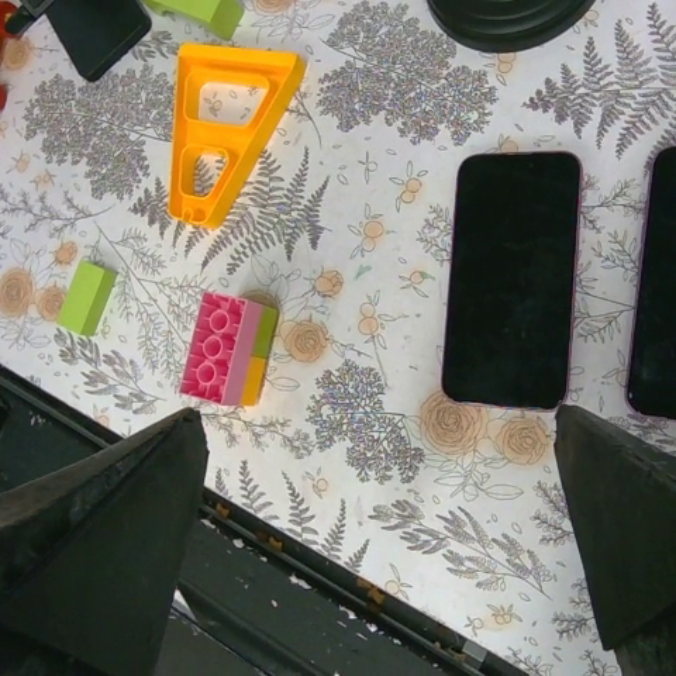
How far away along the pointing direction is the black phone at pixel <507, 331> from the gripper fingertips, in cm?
around 14.4 centimeters
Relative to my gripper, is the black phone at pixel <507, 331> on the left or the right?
right
